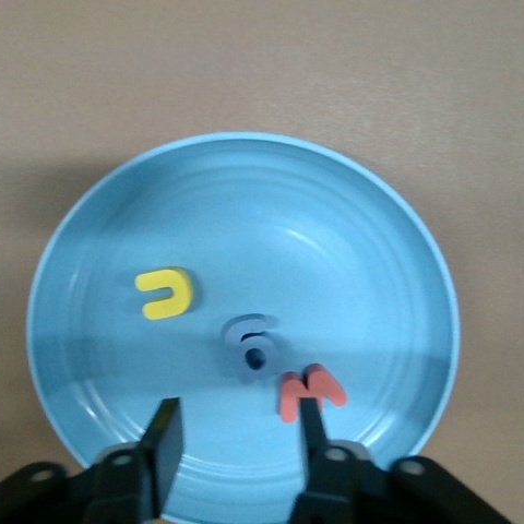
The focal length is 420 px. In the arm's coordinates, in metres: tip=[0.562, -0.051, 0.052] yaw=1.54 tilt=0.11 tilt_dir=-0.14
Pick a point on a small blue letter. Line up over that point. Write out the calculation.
Small blue letter: pixel (252, 346)
Going straight down, the gripper lands at: (246, 363)
Offset right in the image ≈ 0.004 m
Offset up in the image ≈ 0.008 m
Image right, in the arm's axes = (cos(yaw), sin(yaw)) = (cos(1.54), sin(1.54)) = (0.031, 1.000)
Image up, in the arm's axes = (-sin(yaw), cos(yaw)) = (-1.000, 0.031)
Move = offset right × image right + offset up × image up = 0.004 × (0.031, 1.000) + 0.008 × (-1.000, 0.031) = (-0.008, 0.004) m
Goal = tip + move = (0.562, -0.051) + (-0.008, 0.004) = (0.554, -0.047) m
Length of the move = √((-0.008)² + 0.004²) = 0.009 m
Lined up before moving (within 0.02 m)? 0.009 < 0.02, so yes
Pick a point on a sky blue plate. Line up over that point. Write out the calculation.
Sky blue plate: pixel (353, 251)
Going straight down, the gripper lands at: (246, 363)
Offset right in the image ≈ 0.052 m
Offset up in the image ≈ 0.055 m
Image right, in the arm's axes = (cos(yaw), sin(yaw)) = (cos(1.54), sin(1.54)) = (0.031, 1.000)
Image up, in the arm's axes = (-sin(yaw), cos(yaw)) = (-1.000, 0.031)
Move = offset right × image right + offset up × image up = 0.052 × (0.031, 1.000) + 0.055 × (-1.000, 0.031) = (-0.053, 0.054) m
Goal = tip + move = (0.562, -0.051) + (-0.053, 0.054) = (0.509, 0.003) m
Length of the move = √((-0.053)² + 0.054²) = 0.076 m
Lined up before moving (within 0.02 m)? 0.076 ≥ 0.02, so no
